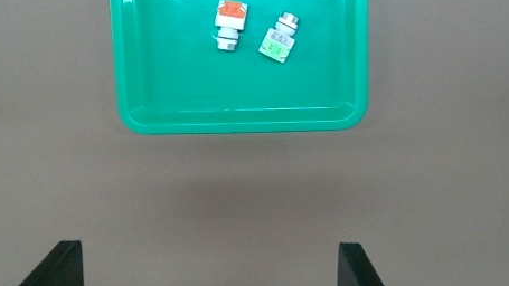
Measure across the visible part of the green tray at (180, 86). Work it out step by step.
Actual span ≈ 32.6 cm
Edges: (113, 33), (365, 25)
Span in the image = √((365 - 113)² + (33 - 25)²) = 252 px
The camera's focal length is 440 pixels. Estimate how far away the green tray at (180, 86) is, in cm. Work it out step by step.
Distance from the camera = focal length · actual span / span in the image = 440 · 32.6 / 252 = 56.9 cm
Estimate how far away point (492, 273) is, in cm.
60.9
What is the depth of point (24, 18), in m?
0.598
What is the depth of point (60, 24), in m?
0.597
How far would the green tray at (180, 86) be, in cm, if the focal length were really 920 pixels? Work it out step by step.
Distance from the camera = focal length · actual span / span in the image = 920 · 32.6 / 252 = 119.0 cm
